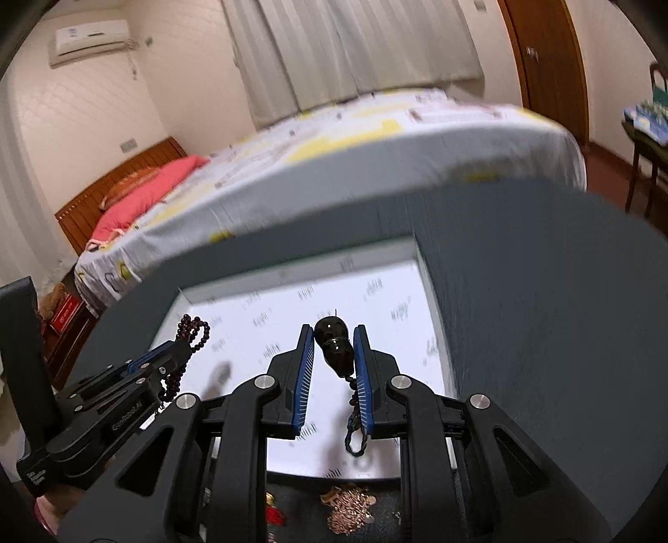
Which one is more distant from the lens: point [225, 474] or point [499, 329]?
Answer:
point [499, 329]
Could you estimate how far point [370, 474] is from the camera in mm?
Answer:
127
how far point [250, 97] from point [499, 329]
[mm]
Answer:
2026
